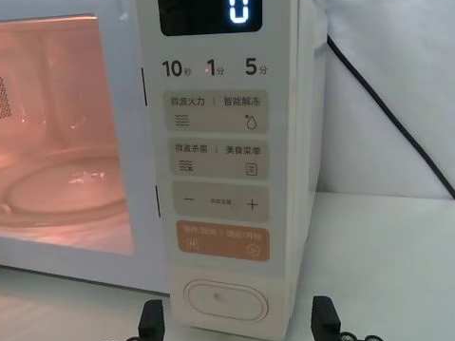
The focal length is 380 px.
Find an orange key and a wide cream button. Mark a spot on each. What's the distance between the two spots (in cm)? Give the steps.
Orange key: pixel (222, 241), depth ≈ 23.0 cm
Wide cream button: pixel (225, 300), depth ≈ 24.8 cm
Offset in the image plane ≈ 4.2 cm
Depth offset = 24.8 - 23.0 = 1.8 cm
Total distance = √(offset in the image plane² + depth offset²) = √(4.2² + 1.8²) = 4.6 cm
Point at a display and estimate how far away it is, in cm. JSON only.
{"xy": [238, 5], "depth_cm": 17.6}
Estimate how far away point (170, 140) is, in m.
0.214
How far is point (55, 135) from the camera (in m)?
0.527
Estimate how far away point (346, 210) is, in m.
0.455
